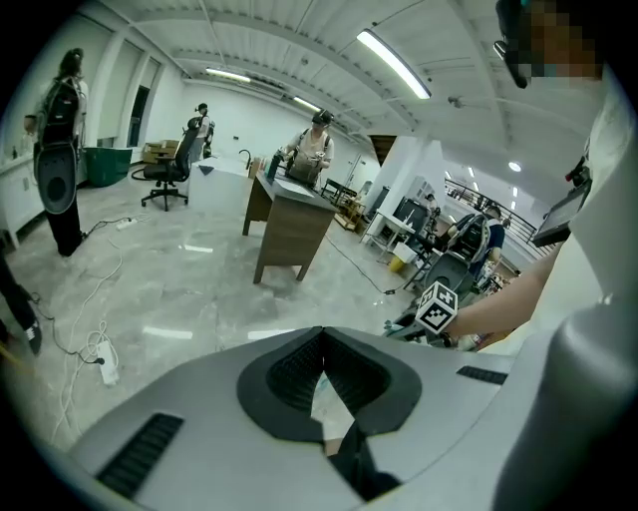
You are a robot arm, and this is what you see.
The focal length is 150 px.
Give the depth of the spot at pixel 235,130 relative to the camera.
about 3.49 meters
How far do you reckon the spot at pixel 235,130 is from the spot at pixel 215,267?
about 4.90 meters
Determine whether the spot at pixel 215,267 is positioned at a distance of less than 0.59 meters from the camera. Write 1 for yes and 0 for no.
0
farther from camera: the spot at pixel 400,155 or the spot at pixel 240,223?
the spot at pixel 400,155
